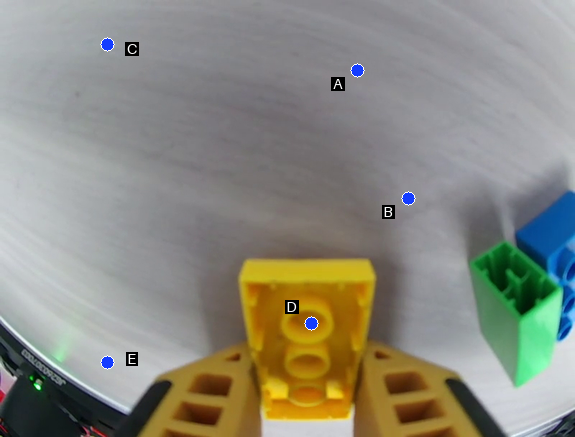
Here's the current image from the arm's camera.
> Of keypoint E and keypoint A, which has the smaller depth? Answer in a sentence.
Of keypoint E and keypoint A, the one in front from the camera's view is keypoint A.
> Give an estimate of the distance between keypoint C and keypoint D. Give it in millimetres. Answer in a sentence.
In the real scene, keypoint C and keypoint D are separated by 96 mm, point to point.
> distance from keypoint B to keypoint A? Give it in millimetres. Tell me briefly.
Straight-line distance, keypoint B to keypoint A: 35 mm.
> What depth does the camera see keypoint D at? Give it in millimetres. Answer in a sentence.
Keypoint D appears at a camera distance of 72 mm.
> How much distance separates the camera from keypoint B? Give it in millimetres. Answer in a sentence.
Along the camera's viewing axis, keypoint B is 75 mm out.
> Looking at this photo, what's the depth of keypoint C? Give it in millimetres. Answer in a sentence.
From where the picture was taken, keypoint C is about 60 mm away.
